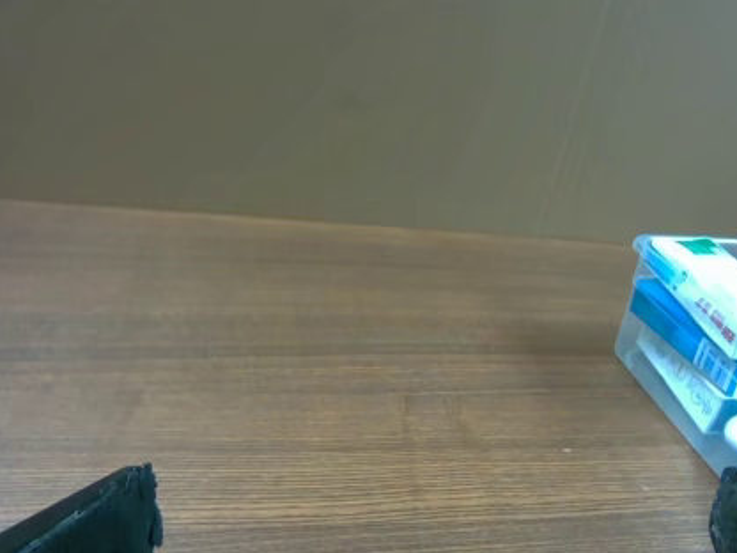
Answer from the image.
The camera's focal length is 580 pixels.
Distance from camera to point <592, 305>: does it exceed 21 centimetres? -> Yes
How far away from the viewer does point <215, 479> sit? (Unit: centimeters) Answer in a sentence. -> The camera sees point <215, 479> at a depth of 31 centimetres.
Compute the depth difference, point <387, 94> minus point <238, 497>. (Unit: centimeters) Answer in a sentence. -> The camera's distance to point <387, 94> is greater than its distance to point <238, 497> by 27 centimetres.
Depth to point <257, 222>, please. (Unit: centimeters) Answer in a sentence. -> Point <257, 222> is at a depth of 61 centimetres.
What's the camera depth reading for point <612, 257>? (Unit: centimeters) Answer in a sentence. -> Judging by eye, point <612, 257> is 62 centimetres from the camera.
